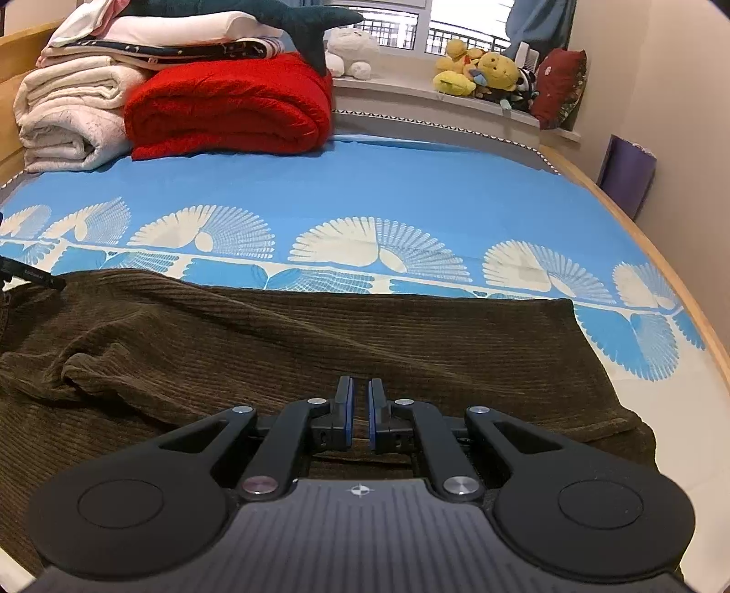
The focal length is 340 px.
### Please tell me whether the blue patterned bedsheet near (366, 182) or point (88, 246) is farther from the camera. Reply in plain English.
It's the blue patterned bedsheet near (366, 182).

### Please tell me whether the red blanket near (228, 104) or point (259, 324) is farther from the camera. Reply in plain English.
It's the red blanket near (228, 104).

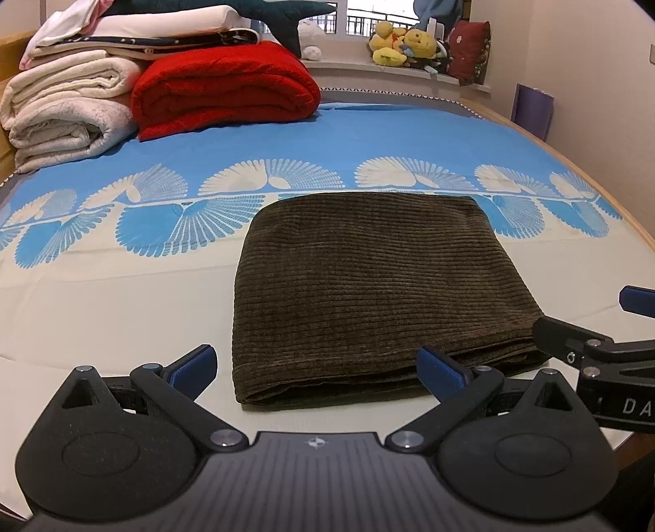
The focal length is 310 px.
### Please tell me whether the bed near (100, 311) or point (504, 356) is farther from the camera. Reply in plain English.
It's the bed near (100, 311).

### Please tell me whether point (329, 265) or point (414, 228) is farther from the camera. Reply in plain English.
It's point (414, 228).

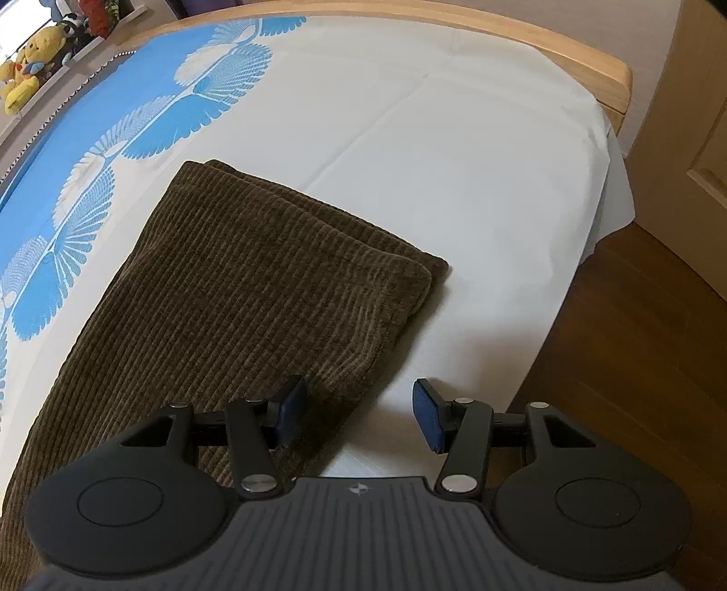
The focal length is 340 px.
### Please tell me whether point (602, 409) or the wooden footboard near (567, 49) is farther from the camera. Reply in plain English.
It's point (602, 409).

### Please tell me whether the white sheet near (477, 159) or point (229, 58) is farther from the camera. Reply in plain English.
It's point (229, 58).

